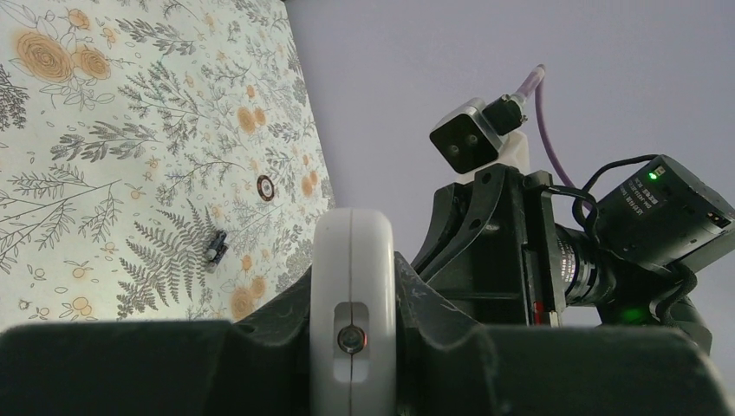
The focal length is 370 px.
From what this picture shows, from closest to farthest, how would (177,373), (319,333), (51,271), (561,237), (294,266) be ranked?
(177,373), (319,333), (561,237), (51,271), (294,266)

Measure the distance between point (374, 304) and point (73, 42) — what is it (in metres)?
0.40

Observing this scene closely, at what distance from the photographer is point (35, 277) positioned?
0.875ft

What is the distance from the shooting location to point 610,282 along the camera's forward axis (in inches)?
10.23

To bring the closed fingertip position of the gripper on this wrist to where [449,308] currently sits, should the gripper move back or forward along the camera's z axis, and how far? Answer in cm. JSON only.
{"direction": "back", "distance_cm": 6.1}

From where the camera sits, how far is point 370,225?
0.07m

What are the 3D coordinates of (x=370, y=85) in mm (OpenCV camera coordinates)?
(2, -257, 754)

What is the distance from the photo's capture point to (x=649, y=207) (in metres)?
0.23

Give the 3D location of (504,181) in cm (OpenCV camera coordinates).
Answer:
(7.9, -1.8, 21.8)

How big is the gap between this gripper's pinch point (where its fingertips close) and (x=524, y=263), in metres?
0.10

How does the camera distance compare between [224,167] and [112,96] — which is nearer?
[112,96]

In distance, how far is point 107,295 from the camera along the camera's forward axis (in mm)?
313

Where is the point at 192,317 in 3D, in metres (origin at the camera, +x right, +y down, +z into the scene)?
(-0.187, 0.112, 0.393)

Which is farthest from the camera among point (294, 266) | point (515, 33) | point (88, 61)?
point (515, 33)

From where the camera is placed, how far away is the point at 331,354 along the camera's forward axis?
66mm

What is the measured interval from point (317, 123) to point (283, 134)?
17.1cm

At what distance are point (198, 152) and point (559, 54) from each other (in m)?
0.61

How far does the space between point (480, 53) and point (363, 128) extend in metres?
0.27

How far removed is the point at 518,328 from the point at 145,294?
389 millimetres

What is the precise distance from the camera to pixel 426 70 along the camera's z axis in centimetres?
71.9

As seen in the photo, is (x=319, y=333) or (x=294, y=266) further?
(x=294, y=266)

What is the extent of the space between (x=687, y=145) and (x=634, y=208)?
55.0 centimetres

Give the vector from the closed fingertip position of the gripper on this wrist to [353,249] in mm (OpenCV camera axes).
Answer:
(-1, -12, -78)

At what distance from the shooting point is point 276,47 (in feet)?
2.22

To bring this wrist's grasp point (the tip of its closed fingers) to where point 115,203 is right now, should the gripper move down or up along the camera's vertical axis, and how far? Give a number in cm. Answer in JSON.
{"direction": "up", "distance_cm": 2.7}

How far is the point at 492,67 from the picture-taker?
68.6 centimetres

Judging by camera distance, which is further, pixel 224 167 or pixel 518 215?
pixel 224 167
